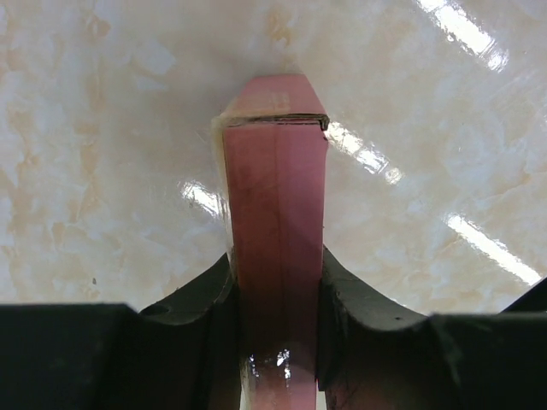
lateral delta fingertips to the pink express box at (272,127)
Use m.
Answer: 0.002 metres to the left
